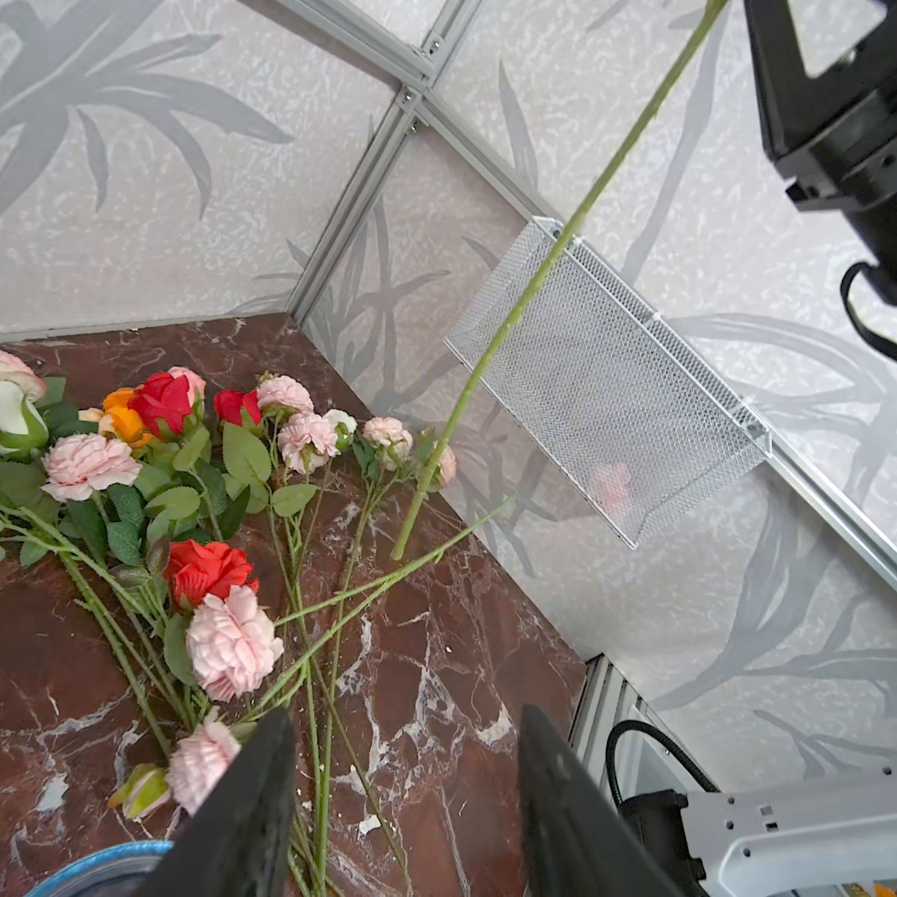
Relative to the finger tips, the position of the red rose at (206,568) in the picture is higher.
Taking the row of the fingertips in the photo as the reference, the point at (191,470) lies above it.
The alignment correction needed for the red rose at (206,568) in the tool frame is 16.2 cm to the left and 18.5 cm down.
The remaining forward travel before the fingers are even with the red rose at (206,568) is 27.4 cm.
